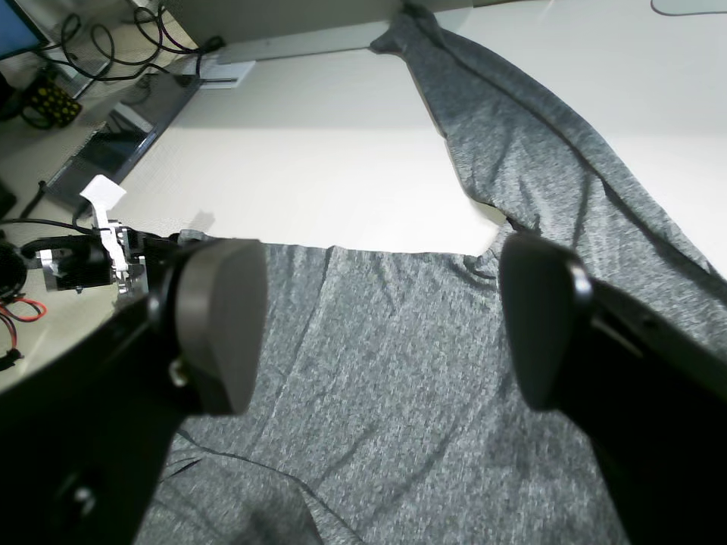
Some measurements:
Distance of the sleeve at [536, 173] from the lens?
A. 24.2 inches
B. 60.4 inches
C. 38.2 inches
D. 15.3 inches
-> D.
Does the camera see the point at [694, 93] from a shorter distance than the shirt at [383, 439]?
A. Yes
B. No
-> B.
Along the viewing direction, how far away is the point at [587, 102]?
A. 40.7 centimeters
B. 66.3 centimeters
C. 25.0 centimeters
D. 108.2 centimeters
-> A.
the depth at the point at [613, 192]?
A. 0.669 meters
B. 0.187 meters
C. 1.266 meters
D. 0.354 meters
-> D.
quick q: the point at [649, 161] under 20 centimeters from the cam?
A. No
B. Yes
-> A.
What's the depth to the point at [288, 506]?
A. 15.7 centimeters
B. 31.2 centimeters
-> B.
